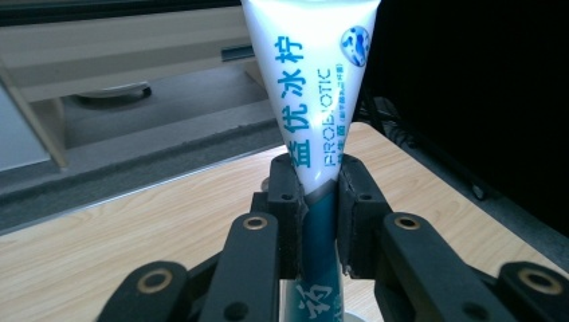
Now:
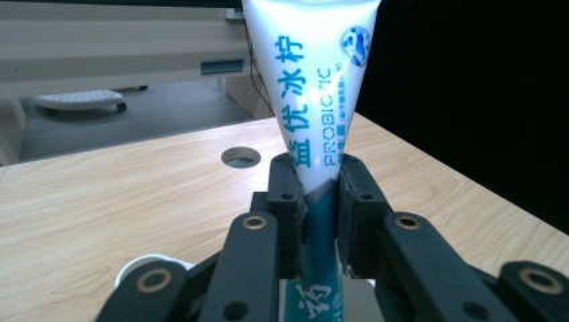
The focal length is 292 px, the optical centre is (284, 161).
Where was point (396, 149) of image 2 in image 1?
[408, 171]
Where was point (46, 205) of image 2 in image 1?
[139, 240]
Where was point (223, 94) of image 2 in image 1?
[242, 73]
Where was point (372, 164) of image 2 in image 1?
[387, 188]
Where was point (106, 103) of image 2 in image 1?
[133, 89]
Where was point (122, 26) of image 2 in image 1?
[147, 21]
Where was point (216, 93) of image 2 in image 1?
[235, 72]
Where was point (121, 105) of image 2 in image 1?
[146, 90]
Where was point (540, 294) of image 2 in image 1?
on the gripper
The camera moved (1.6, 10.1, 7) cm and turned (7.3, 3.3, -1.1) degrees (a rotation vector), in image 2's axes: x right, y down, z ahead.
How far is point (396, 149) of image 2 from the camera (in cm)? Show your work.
Same point in image 1: (408, 171)
Lens distortion: small
Without the rotation = (408, 171) rotated by (-7.3, -3.3, 1.1) degrees = (389, 210)
Parallax in y = 210 - 149 = 61 px
Pixels from centre = 210 - 161 = 49 px
Depth = (focal length * move down - pixels from centre * move ahead) / parallax = (292 * 10.1 - 49 * 7) / 61 = (2949.2 - 343) / 61 = 2606.2 / 61 = 42.7 cm
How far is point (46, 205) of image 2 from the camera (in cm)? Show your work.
Same point in image 1: (139, 240)
Lens distortion: small
Without the rotation = (139, 240) rotated by (-7.3, -3.3, 1.1) degrees = (108, 282)
Parallax in y = 282 - 205 = 77 px
Pixels from centre = 282 - 161 = 121 px
Depth = (focal length * move down - pixels from centre * move ahead) / parallax = (292 * 10.1 - 121 * 7) / 77 = (2949.2 - 847) / 77 = 2102.2 / 77 = 27.3 cm
